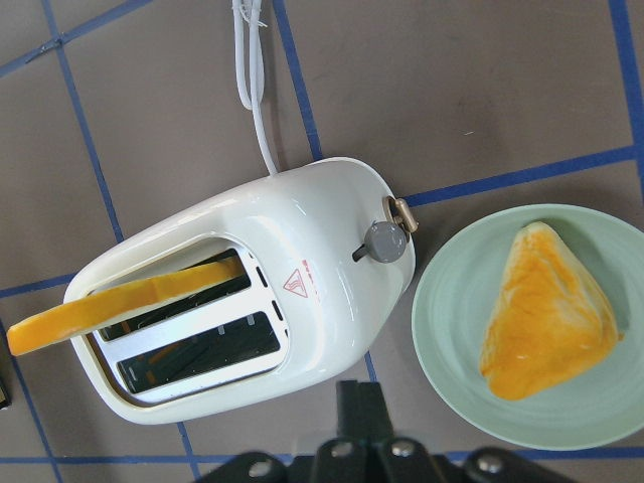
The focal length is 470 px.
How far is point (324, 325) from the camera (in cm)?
26.0
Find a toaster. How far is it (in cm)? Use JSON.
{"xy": [274, 331], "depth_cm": 27.9}
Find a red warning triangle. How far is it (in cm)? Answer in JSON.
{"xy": [294, 284], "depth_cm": 26.0}
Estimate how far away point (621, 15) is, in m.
0.315
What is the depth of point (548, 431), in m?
0.381
